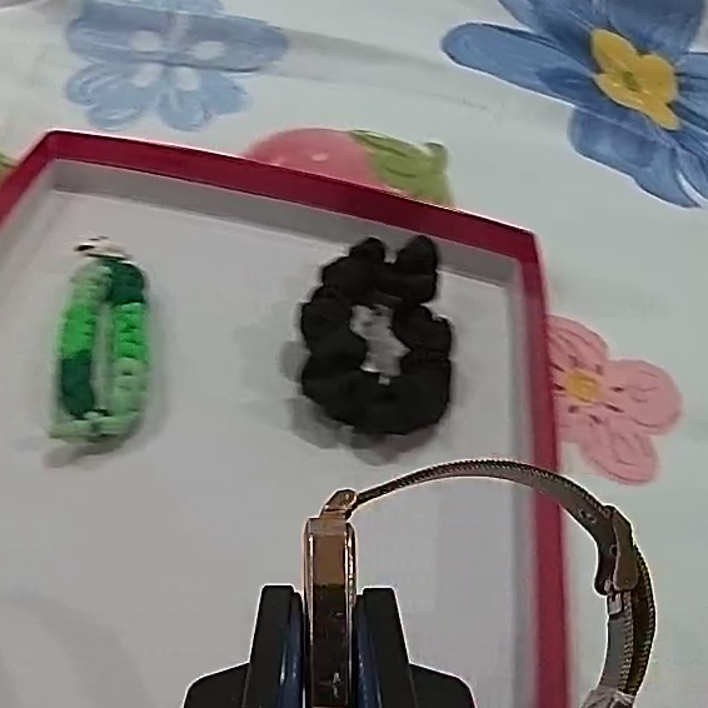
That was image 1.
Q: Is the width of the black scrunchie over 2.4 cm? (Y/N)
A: Y
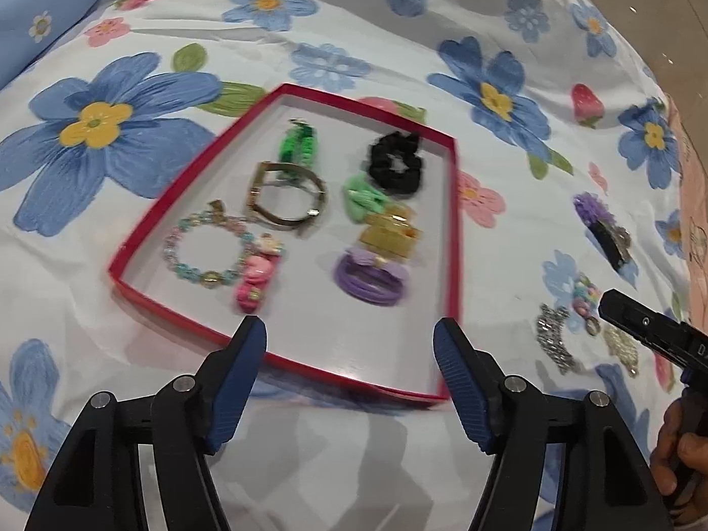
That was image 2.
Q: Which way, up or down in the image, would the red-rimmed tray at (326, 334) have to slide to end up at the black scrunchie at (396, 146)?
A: up
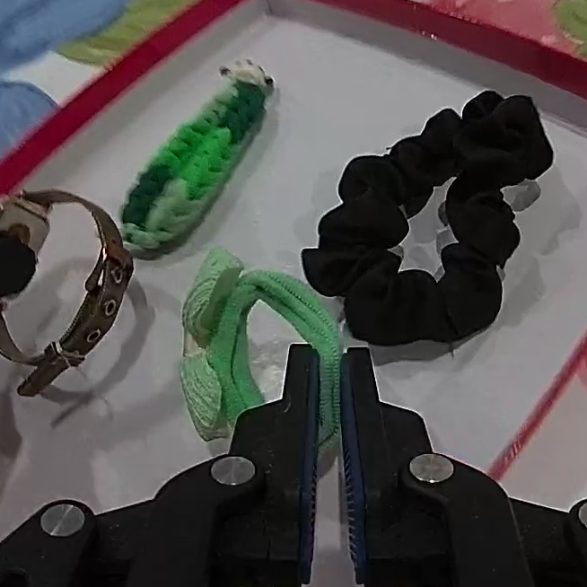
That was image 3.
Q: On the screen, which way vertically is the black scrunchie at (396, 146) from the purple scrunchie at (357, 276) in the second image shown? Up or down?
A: up
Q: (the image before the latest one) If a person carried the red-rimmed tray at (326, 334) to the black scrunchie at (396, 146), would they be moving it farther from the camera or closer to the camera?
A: farther
